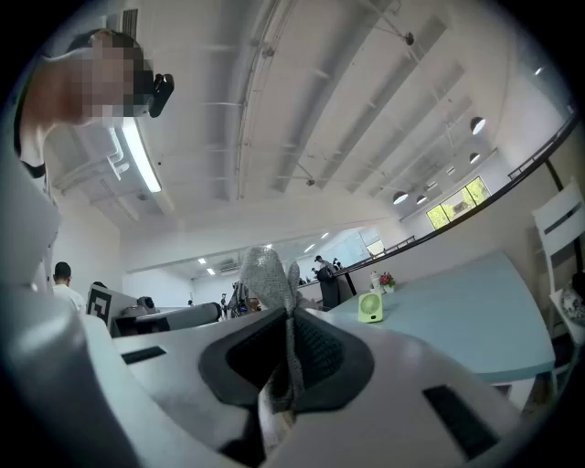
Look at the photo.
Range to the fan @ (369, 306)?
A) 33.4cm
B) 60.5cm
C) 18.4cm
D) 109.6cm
B
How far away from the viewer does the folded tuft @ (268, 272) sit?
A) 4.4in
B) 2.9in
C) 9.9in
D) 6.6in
A
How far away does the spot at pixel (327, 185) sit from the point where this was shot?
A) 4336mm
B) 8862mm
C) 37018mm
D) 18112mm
A
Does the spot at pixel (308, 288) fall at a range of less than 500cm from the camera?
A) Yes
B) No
A
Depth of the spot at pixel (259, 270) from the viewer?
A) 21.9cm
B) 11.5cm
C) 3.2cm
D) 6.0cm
B
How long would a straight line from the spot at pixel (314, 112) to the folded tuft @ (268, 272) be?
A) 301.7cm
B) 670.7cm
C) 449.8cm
A
